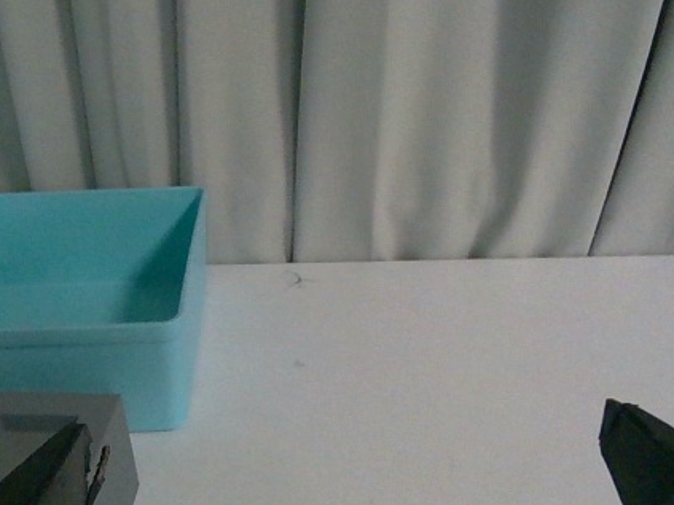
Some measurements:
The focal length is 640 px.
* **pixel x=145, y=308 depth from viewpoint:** 60.2 cm
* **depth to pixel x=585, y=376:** 54.5 cm
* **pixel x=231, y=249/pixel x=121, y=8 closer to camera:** pixel x=121, y=8
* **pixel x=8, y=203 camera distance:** 58.7 cm
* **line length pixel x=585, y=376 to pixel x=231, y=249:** 36.3 cm
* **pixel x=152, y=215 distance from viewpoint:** 60.9 cm
